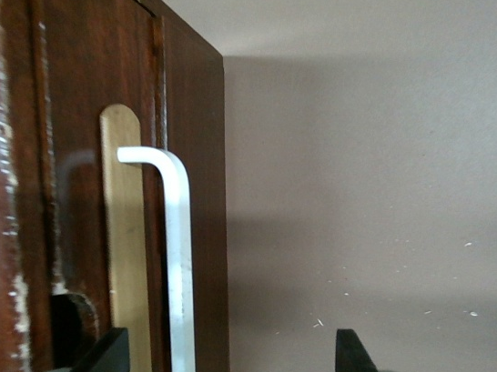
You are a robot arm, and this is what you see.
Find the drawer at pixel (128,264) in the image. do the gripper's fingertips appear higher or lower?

Lower.

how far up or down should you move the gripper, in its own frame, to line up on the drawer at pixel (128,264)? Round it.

0.04 m up.

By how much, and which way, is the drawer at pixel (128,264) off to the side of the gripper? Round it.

0.05 m to the left.

